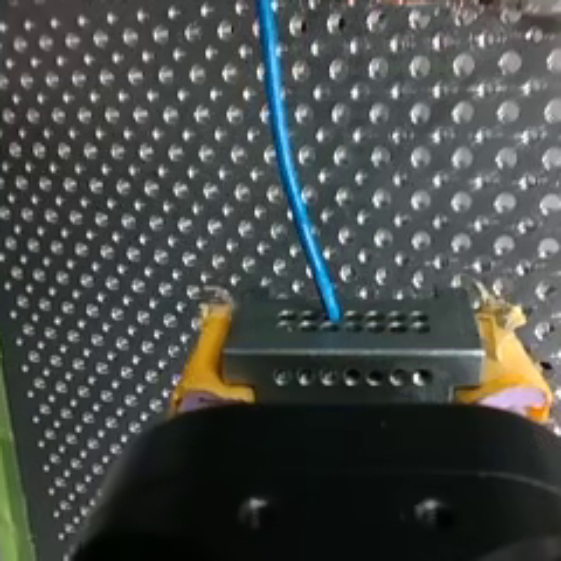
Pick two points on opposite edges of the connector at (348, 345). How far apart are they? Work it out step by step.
True span: about 4.6 cm
Endpoints: (223, 345), (482, 345)
Span in the image = 482 - 223 = 259 px
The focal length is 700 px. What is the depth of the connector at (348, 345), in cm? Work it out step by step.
Distance from the camera = focal length * true span / span in the image = 700 * 4.6 / 259 = 12.4 cm
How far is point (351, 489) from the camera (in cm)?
7.8
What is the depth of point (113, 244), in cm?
42.3
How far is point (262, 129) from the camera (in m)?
0.355
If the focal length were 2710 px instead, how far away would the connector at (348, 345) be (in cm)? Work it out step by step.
Distance from the camera = focal length * true span / span in the image = 2710 * 4.6 / 259 = 48.1 cm
